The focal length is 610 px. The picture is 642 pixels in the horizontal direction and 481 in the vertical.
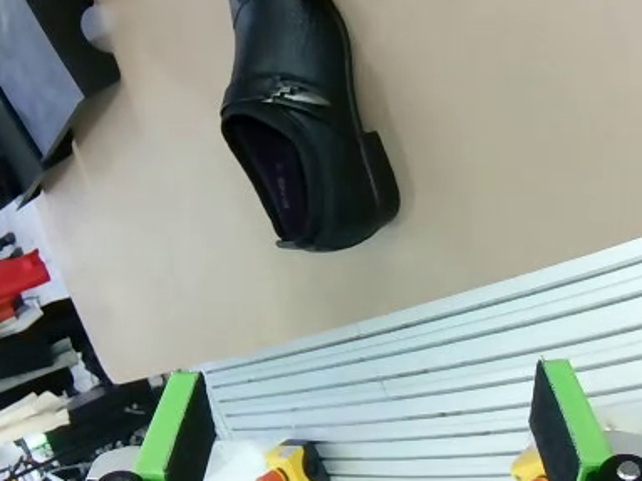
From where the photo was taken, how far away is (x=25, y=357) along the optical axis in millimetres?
1959

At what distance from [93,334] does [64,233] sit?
0.203m

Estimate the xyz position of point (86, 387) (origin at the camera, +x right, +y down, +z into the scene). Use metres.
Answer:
(-1.365, 0.861, 3.298)

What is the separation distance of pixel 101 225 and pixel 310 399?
42.1 cm

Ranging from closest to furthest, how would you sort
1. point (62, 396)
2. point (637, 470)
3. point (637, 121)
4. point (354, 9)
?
point (637, 470) < point (637, 121) < point (354, 9) < point (62, 396)

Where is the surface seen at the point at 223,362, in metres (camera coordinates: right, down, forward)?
(-0.175, 0.219, 1.067)

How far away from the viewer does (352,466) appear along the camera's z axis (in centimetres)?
89.0

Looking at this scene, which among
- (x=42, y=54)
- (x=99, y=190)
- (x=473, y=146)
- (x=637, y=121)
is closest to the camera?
(x=637, y=121)

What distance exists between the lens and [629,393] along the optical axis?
52.1 cm

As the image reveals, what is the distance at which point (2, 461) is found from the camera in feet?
9.878

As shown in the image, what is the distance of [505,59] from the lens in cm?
37.3

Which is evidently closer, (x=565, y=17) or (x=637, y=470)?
(x=637, y=470)

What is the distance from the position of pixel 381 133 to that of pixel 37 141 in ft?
1.969

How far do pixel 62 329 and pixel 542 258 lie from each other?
81.66 inches

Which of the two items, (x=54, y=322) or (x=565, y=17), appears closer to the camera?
(x=565, y=17)

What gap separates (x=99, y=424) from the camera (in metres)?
3.210

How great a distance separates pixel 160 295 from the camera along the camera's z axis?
837mm

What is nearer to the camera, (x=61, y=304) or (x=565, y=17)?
(x=565, y=17)

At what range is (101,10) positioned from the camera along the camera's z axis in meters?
0.726

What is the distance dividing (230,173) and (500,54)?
33.4cm

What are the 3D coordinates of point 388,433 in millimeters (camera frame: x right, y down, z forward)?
(89, 264, 801)

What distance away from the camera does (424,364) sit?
27.88 inches

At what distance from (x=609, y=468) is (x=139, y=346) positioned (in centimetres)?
93.4
